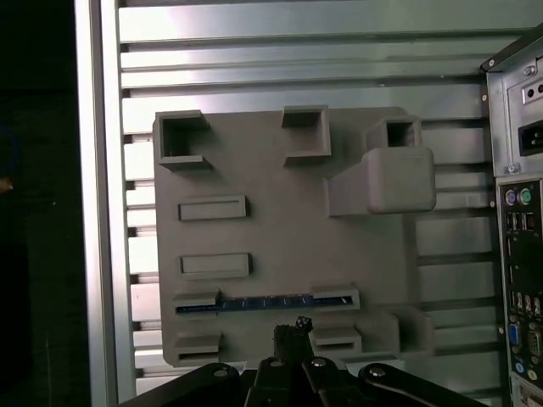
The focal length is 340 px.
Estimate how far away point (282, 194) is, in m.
0.282
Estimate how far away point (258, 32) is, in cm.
29.2
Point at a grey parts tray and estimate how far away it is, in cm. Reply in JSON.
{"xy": [255, 254], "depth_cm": 28.0}
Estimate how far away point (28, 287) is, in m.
1.068
